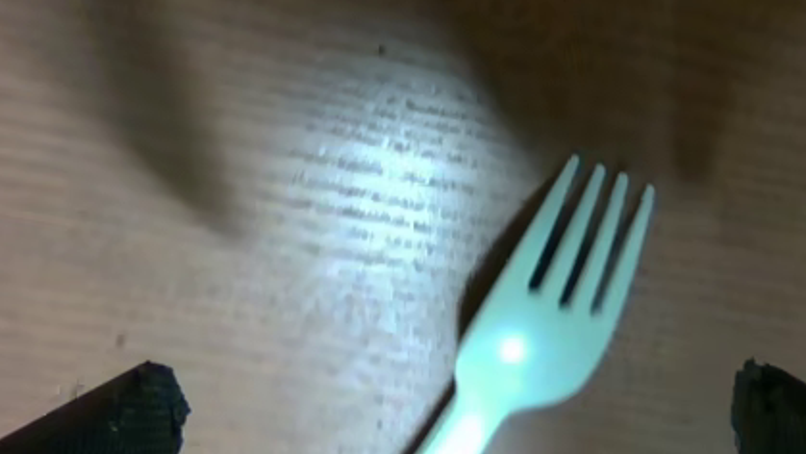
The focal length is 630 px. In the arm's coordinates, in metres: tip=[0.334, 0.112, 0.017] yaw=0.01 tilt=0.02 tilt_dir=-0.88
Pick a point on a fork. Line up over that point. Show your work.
Fork: pixel (543, 327)
Where the gripper would land: (445, 283)
Gap right in the picture ~ 0.017 m
Gap up in the picture ~ 0.000 m
Picture right, in the arm's axes = (cos(yaw), sin(yaw)) = (cos(0.01), sin(0.01)) = (1.000, 0.010)
Picture up, in the arm's axes = (-sin(yaw), cos(yaw)) = (-0.010, 1.000)
Move = gap right * picture right + gap up * picture up = 0.017 * (1.000, 0.010) + 0.000 * (-0.010, 1.000) = (0.017, 0.000) m
Target = tip + move = (0.334, 0.112) + (0.017, 0.000) = (0.351, 0.112) m
Distance to move = sqrt(0.017**2 + 0.000**2) = 0.017 m
Lined up to begin with (within 0.02 m)? 0.017 < 0.02, so yes
